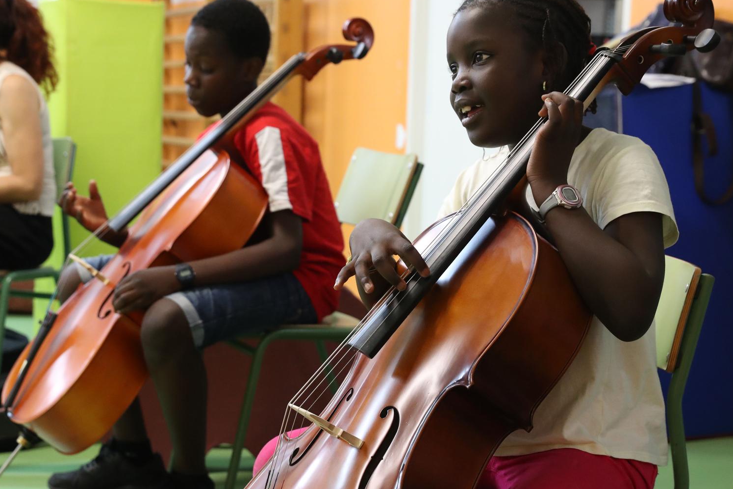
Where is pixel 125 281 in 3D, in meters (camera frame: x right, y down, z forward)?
(-0.45, 0.07, 1.82)

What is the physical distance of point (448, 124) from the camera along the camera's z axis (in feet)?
11.7

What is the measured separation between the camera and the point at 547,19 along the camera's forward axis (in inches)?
45.8

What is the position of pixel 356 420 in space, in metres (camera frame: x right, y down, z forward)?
(-0.01, 0.18, 1.03)

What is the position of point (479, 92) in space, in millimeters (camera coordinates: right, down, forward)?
(132, -178, 1143)

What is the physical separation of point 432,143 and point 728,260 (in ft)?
4.35

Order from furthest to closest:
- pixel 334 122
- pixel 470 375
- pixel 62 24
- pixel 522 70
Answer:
pixel 334 122
pixel 62 24
pixel 522 70
pixel 470 375

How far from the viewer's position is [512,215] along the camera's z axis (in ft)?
3.47

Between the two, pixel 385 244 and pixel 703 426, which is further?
pixel 703 426

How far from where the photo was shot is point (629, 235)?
1023mm

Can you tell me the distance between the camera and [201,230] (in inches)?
72.5

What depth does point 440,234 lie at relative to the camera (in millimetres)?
1138

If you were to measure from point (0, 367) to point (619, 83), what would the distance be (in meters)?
2.20

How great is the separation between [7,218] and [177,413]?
1088 millimetres

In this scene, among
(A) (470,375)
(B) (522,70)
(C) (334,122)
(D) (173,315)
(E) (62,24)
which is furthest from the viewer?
(C) (334,122)

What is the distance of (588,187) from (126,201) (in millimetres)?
2835

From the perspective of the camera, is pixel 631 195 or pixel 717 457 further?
pixel 717 457

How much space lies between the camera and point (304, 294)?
6.53 feet

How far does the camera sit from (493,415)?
3.31 feet

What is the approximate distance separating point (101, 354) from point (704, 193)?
1663 mm

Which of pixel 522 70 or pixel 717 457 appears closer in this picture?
pixel 522 70

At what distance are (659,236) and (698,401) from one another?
5.86ft

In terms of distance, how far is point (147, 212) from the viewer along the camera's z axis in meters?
2.03
